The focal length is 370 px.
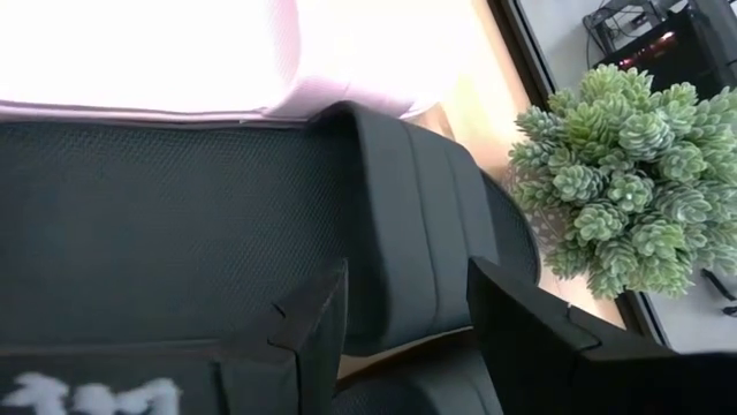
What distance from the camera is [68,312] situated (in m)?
0.10

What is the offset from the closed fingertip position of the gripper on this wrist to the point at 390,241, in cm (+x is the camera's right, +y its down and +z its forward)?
(-0.4, -0.8, 1.4)

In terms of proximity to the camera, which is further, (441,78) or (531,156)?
(531,156)

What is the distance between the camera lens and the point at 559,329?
6.4 cm

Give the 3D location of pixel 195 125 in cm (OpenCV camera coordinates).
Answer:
(-6.5, -3.1, 13.8)

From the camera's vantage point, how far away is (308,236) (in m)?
0.14

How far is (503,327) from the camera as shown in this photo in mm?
81

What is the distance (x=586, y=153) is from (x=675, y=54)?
2.30 meters

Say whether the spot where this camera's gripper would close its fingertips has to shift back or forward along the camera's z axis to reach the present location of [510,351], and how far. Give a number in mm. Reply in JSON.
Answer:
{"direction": "back", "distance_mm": 31}

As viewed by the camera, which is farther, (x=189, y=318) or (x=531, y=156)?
(x=531, y=156)

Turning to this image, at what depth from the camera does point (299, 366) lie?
0.06 m

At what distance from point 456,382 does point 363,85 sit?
0.12 meters

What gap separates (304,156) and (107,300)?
8.0 cm

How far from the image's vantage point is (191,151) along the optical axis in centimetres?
13.2

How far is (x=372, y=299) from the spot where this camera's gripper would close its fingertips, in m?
0.02

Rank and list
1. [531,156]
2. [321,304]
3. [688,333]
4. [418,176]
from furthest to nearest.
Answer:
[688,333]
[531,156]
[418,176]
[321,304]

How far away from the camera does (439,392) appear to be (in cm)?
11.7

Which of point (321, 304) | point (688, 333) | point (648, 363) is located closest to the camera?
point (648, 363)

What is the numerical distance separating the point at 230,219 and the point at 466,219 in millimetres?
88

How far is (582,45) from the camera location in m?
2.21

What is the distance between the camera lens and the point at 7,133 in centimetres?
10.9

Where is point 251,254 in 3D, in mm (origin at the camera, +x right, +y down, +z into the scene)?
(-41, 16, 130)

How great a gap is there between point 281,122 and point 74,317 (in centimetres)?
9.3

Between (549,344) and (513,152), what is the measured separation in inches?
7.76

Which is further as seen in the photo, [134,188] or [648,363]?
[134,188]

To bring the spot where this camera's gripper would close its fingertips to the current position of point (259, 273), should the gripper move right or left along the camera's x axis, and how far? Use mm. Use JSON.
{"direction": "left", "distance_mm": 49}

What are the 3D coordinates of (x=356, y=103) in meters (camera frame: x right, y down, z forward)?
(-0.005, -0.040, 0.141)
